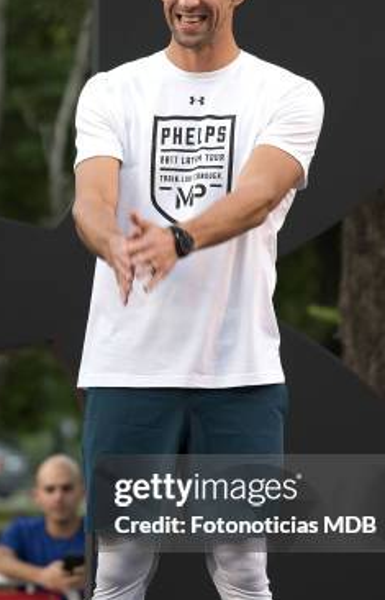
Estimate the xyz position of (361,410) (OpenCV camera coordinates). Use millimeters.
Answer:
(525, 344, 12624)

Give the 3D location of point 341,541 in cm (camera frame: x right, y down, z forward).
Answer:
(46, 75, 1260)

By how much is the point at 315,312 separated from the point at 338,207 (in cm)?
712

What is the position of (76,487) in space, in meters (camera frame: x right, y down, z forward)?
(-0.49, 0.80, 17.26)

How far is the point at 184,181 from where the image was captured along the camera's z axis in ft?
31.7

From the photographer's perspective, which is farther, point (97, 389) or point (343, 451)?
point (343, 451)

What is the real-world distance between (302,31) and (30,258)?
4.15 feet

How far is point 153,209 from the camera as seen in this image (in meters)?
9.65

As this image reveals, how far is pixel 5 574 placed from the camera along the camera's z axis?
51.2 ft

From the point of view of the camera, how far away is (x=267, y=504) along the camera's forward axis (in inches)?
377

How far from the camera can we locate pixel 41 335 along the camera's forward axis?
40.4 feet

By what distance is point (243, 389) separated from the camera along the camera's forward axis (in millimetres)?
9553

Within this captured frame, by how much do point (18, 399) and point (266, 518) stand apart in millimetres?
37553

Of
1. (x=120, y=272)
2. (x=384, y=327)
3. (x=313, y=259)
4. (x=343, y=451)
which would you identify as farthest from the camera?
(x=313, y=259)

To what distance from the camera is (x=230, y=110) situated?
31.8ft

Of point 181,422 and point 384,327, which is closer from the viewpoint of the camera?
point 181,422

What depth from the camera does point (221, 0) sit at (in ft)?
31.5

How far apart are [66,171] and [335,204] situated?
25074 millimetres

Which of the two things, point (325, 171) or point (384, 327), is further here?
point (384, 327)

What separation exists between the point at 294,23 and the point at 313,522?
1669mm

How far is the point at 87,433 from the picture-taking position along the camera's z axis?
9708mm

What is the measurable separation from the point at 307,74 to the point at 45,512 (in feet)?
14.9

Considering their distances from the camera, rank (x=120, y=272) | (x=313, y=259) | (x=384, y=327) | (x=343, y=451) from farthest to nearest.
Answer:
1. (x=313, y=259)
2. (x=384, y=327)
3. (x=343, y=451)
4. (x=120, y=272)
